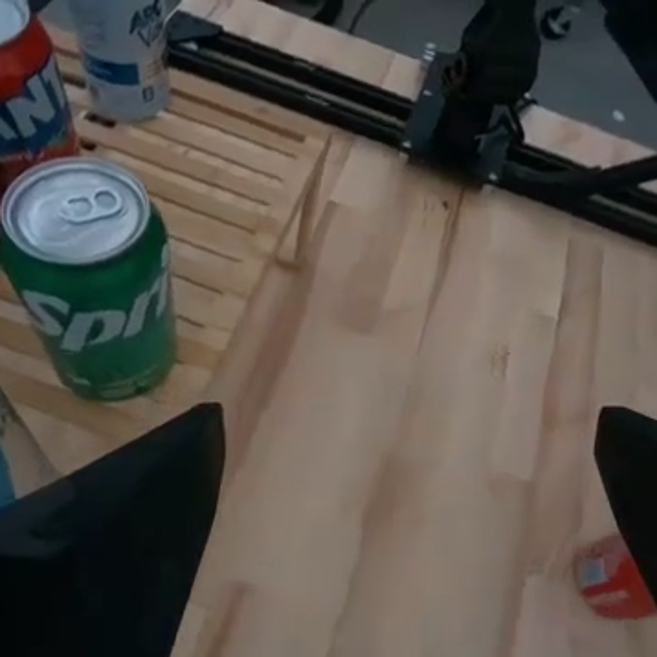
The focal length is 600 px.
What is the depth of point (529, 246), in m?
0.689
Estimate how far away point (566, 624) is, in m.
0.479
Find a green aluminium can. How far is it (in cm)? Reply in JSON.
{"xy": [83, 232], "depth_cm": 22.8}
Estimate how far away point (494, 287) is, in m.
0.646
